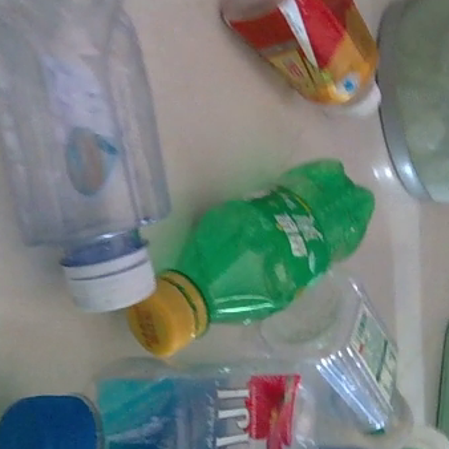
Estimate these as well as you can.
- How far is the blue-labelled bottle @ [199, 435] from my fingertips, in inches?
- Approx. 4.4 in.
- From the tips of the fingers, how far is it to the green bottle @ [259, 249], in inches?
- Approx. 5.5 in.
- Along the approach direction, how far must the gripper still advance to reach the yellow cap @ [170, 316], in inches?
- Approx. 3.7 in.
